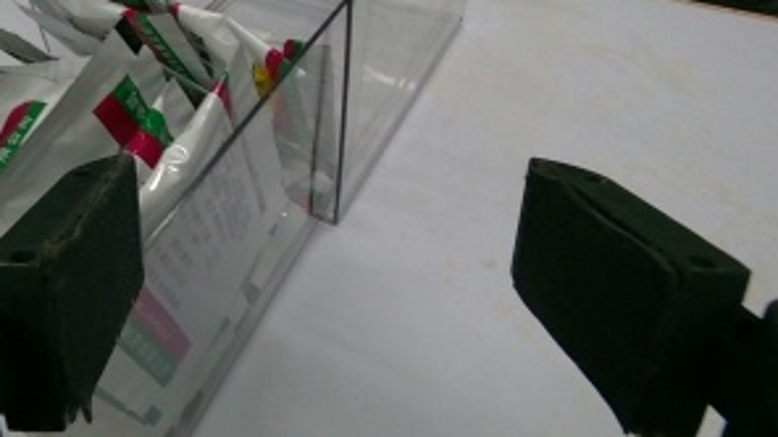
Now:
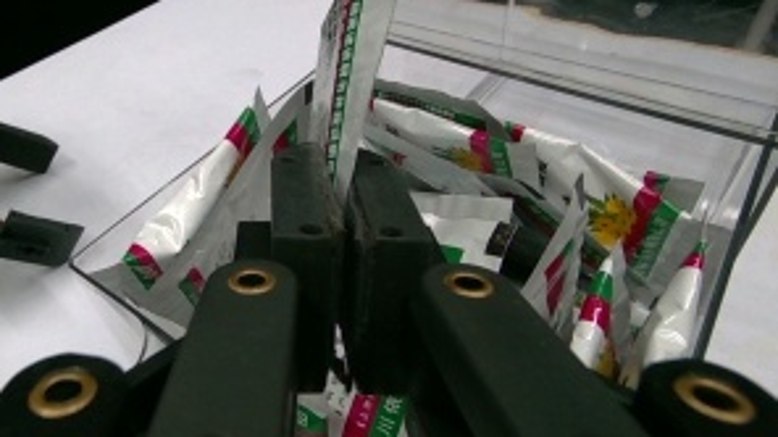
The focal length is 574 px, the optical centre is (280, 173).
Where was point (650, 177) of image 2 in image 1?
[290, 45]
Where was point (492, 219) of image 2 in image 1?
[79, 75]
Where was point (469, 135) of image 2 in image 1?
[121, 13]
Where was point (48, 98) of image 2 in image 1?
out of view
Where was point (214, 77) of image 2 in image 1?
out of view
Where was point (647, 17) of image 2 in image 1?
out of view
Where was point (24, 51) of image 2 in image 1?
out of view
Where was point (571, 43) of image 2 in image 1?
out of view
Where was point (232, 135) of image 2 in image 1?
out of view
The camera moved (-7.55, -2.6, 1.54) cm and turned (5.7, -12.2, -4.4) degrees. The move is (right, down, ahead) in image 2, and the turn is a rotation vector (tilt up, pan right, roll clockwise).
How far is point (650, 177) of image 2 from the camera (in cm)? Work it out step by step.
Match in image 1: (290, 45)
Lens distortion: small
Corrected for the turn = (290, 45) rotated by (-5.7, 12.2, 4.4) degrees = (421, 107)
Shift in x = 421 − 650 = -229 px
Pixels from centre = 421 − 280 = 141 px
Depth = (focal length × move right − pixels from centre × move ahead) / shift = (574 × (-7.55) − 141 × 1.54) / (-229) = (-4333.7 − 217.14) / (-229) = -4550.84 / (-229) = 19.9 cm
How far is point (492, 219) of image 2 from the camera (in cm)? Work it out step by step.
Match in image 1: (79, 75)
Lens distortion: small
Corrected for the turn = (79, 75) rotated by (-5.7, 12.2, 4.4) degrees = (215, 127)
Shift in x = 215 − 492 = -277 px
Pixels from centre = 215 − 280 = -65 px
Depth = (focal length × move right − pixels from centre × move ahead) / shift = (574 × (-7.55) − (-65) × 1.54) / (-277) = (-4333.7 − (-100.1)) / (-277) = -4233.6 / (-277) = 15.3 cm
